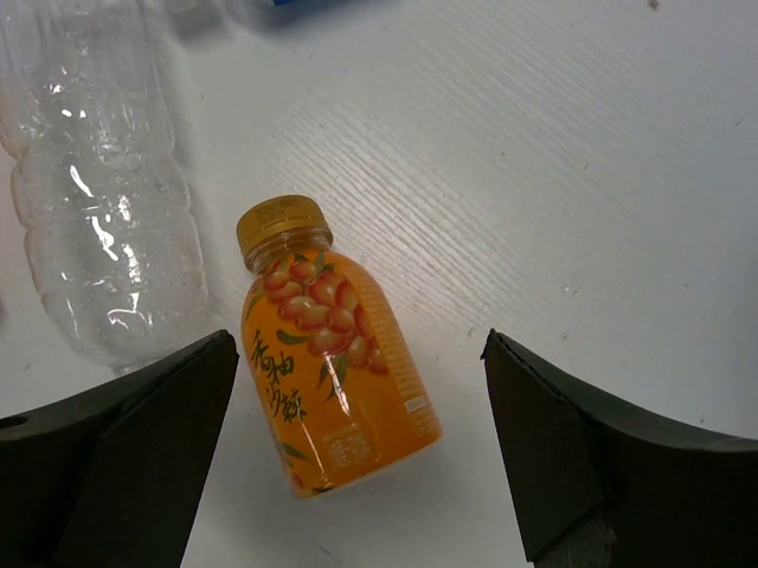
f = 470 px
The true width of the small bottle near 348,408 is 0.057 meters.
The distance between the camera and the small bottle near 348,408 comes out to 0.156 meters.
